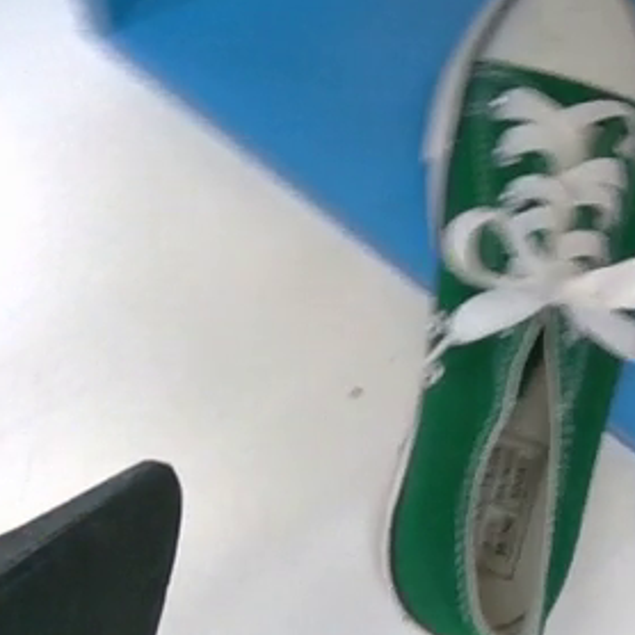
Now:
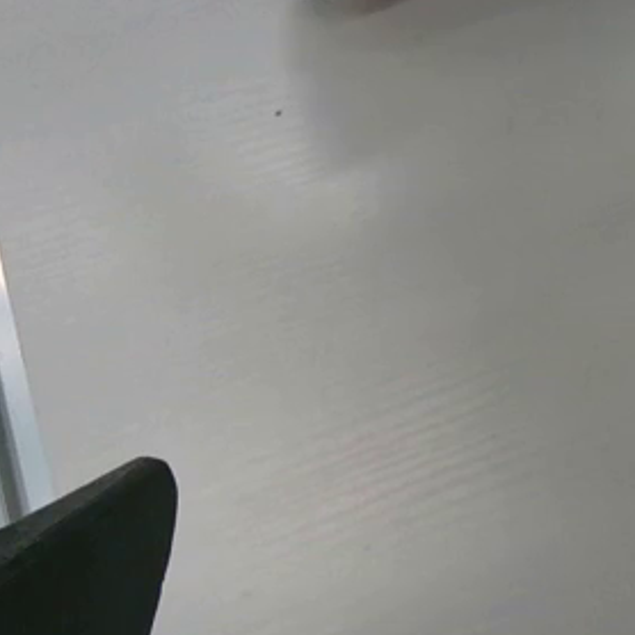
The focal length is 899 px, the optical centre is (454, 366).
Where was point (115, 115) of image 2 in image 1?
out of view
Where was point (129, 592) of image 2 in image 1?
on the gripper
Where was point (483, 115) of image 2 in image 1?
hidden
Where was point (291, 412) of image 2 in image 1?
out of view
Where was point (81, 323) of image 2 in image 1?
out of view
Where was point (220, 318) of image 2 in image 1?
out of view
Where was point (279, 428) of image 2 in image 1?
out of view
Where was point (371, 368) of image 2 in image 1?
out of view
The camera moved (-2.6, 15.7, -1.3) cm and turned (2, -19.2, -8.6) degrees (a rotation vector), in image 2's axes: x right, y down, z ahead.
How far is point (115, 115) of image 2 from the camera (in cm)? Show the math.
Match in image 1: out of view, so can't triangulate
Depth ≈ 35.5 cm
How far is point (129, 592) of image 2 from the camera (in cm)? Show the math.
Match in image 1: it moves with the camera, so can't triangulate
Depth ≈ 12.8 cm
